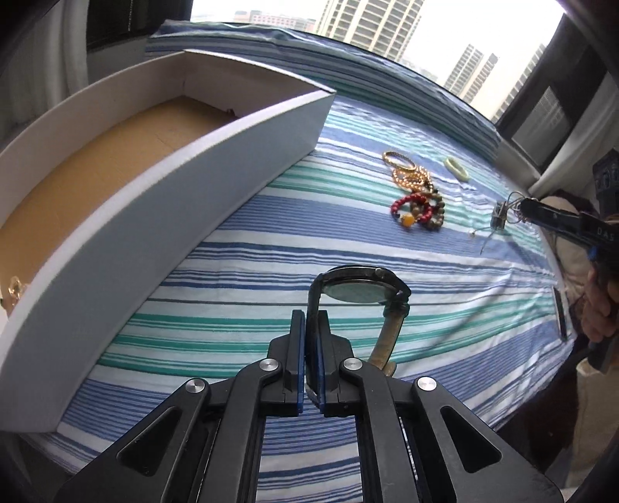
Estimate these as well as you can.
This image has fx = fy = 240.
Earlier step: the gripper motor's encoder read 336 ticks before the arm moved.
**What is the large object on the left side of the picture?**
It is a white open-topped box with a brown bottom inside.

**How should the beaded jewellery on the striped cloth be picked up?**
Lift the pieces gently one at a time so they don't tangle or get their strings pulled.

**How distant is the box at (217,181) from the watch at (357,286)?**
13.6 centimetres.

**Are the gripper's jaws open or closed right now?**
The gripper is closed, with its jaws pinched around the strap of a watch.

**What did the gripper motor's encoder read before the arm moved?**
It read 336 ticks.

